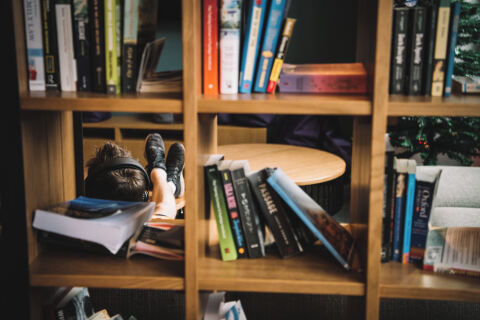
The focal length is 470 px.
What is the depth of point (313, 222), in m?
1.05
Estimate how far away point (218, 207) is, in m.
1.05
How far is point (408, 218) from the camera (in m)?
1.03
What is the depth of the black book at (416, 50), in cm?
97.1
